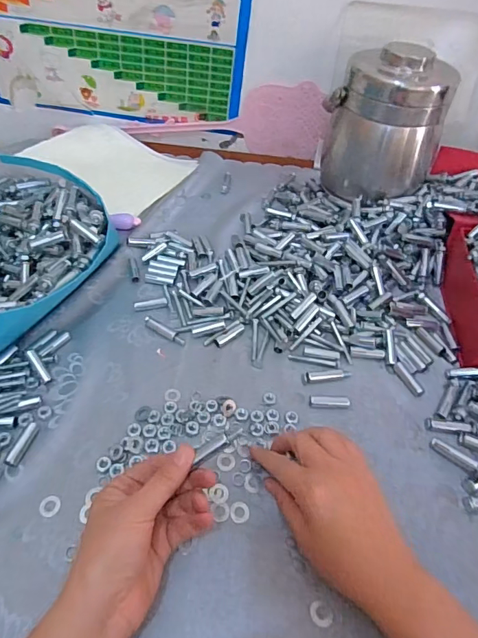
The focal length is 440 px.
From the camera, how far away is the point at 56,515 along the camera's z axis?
383 millimetres

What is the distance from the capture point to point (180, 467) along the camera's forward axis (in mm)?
339

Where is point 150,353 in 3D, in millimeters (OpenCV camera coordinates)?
(-100, 36, 499)

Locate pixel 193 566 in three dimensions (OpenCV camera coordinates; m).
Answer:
(-0.036, 0.190, 0.368)

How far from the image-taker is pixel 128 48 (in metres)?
0.705

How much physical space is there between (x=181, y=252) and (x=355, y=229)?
0.239 m

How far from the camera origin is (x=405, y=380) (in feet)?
1.632

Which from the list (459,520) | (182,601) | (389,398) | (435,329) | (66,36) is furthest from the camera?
(66,36)

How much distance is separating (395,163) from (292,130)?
241 mm

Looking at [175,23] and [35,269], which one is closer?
[35,269]

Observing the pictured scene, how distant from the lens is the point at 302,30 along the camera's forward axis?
0.669 m

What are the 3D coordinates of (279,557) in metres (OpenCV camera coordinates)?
(0.032, 0.187, 0.378)

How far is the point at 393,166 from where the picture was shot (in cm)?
64.0

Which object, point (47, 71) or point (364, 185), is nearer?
point (364, 185)

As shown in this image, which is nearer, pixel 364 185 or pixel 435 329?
pixel 435 329

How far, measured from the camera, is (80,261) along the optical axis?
476 millimetres

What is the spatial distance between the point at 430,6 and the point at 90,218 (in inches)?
24.04

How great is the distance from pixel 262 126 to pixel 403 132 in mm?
287

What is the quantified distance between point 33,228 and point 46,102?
16.83 inches

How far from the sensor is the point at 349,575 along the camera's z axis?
333 millimetres

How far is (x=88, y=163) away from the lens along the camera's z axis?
71.5 centimetres

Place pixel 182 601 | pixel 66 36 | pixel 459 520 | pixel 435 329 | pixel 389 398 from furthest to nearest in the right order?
pixel 66 36 > pixel 435 329 > pixel 389 398 > pixel 459 520 > pixel 182 601

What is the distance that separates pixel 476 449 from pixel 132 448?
0.326 meters
